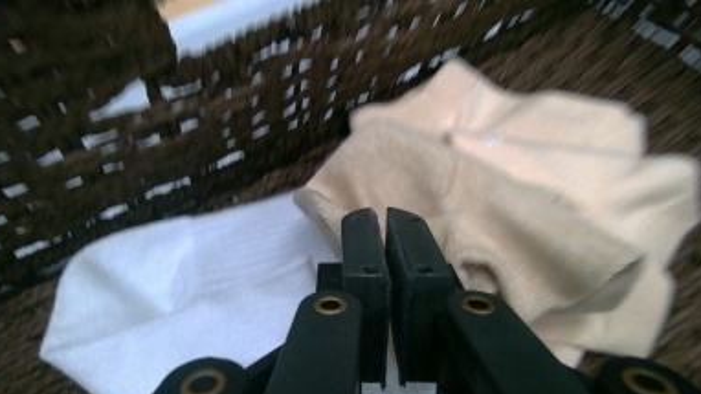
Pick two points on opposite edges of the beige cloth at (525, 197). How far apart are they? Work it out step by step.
Physical size ≈ 12.9 cm
Edge pixels: (358, 111), (664, 269)
Size in pixels = √((664 - 358)² + (269 - 111)²) = 344 px
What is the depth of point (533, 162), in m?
0.15
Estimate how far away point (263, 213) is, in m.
0.15
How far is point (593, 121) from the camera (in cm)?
16.7
